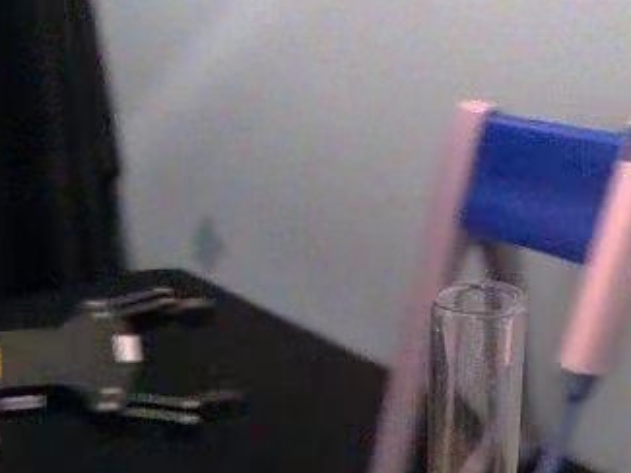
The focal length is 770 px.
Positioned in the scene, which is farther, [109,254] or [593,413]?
[109,254]

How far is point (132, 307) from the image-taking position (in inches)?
19.14

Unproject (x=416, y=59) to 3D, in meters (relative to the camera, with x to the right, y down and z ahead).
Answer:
(0.081, -0.140, 0.614)

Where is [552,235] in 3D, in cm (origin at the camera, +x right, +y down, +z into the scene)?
(12.5, -0.1, 39.2)

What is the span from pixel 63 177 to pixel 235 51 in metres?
0.348

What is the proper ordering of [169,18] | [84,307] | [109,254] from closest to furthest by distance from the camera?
[84,307] → [169,18] → [109,254]

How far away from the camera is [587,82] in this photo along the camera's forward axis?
495mm

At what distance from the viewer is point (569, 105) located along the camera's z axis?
50.7cm

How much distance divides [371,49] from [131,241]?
0.549 meters

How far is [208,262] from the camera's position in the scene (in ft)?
3.076

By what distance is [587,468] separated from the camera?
0.542 m

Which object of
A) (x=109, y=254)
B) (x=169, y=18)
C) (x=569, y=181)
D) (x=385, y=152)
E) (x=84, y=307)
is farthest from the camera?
(x=109, y=254)

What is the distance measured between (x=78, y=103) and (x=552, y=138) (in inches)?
29.56

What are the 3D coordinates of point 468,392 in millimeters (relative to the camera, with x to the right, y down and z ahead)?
(25, 25, 121)

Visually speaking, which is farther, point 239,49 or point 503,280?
point 239,49

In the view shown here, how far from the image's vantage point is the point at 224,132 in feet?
2.787

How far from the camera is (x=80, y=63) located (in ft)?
3.297

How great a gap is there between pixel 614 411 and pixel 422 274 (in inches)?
7.70

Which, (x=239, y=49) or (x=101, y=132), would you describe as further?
(x=101, y=132)

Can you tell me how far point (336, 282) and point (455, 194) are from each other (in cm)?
33.1

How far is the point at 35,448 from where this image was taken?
0.593m

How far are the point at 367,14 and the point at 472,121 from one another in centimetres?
24.3

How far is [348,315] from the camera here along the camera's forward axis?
0.751m
